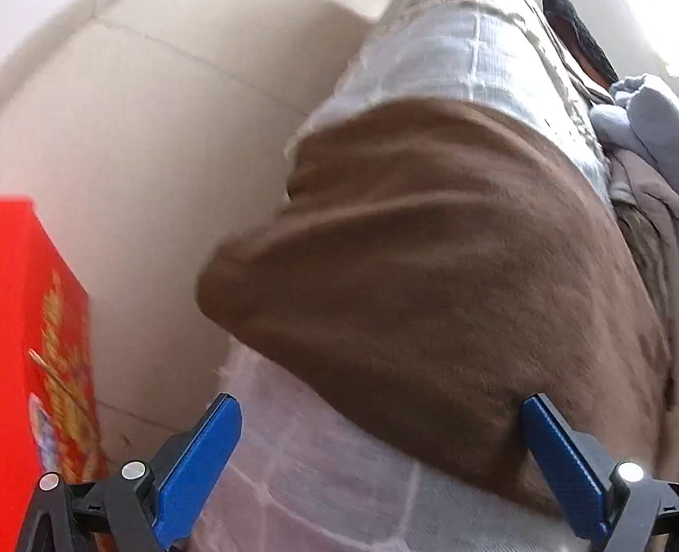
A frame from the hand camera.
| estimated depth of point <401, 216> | 0.114 metres |
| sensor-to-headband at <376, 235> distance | Can't see any headband |
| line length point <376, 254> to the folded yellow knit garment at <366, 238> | Can't see any folded yellow knit garment |
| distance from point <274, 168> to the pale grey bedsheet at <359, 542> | 0.588 metres |
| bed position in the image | <325, 525> |
